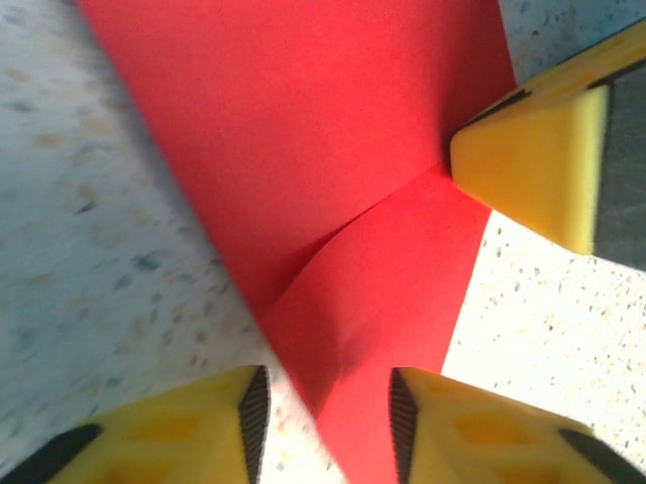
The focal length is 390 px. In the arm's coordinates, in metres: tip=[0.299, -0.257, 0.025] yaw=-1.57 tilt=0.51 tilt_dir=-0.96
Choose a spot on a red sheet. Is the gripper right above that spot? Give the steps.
Red sheet: at (293, 113)
Going straight down, the gripper lands at: (309, 362)
Offset right in the image ≈ -0.005 m
Offset up in the image ≈ 0.063 m
Image right, in the arm's axes = (cos(yaw), sin(yaw)) = (cos(-1.57), sin(-1.57)) = (0.001, -1.000)
Image up, in the arm's axes = (-sin(yaw), cos(yaw)) = (1.000, 0.001)
Move = offset right × image right + offset up × image up = -0.005 × (0.001, -1.000) + 0.063 × (1.000, 0.001) = (0.063, 0.005) m
Target = tip + move = (0.299, -0.257) + (0.063, 0.005) = (0.362, -0.252) m
Length of the move = √(0.063² + 0.005²) = 0.063 m
Lined up (within 0.02 m)? 0.063 ≥ 0.02, so no
